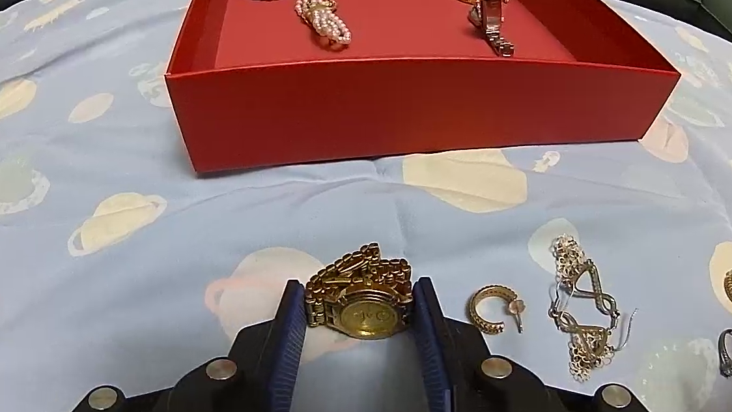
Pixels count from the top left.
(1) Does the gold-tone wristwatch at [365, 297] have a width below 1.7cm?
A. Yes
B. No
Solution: B
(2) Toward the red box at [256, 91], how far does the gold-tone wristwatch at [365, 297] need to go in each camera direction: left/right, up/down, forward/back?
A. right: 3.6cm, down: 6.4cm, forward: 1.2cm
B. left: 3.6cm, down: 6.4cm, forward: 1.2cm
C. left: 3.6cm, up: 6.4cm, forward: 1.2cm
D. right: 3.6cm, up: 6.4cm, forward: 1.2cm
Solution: C
